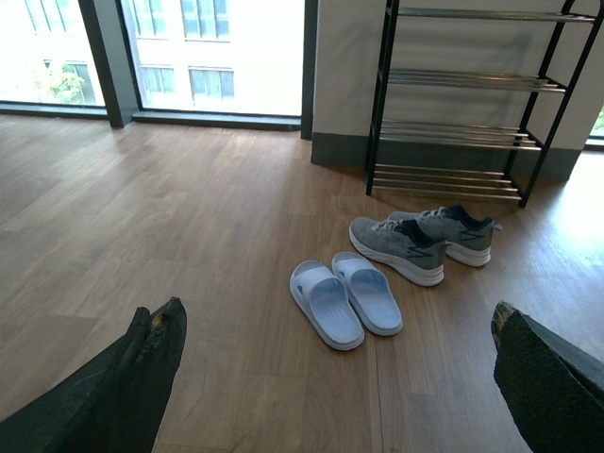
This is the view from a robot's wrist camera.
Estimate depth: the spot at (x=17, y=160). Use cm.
138.1 centimetres
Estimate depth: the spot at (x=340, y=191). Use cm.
115.8 centimetres
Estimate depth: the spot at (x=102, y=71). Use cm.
156.1 centimetres
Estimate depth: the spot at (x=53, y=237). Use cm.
95.3 centimetres
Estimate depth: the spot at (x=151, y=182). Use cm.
123.1 centimetres
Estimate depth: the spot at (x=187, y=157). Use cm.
140.1 centimetres
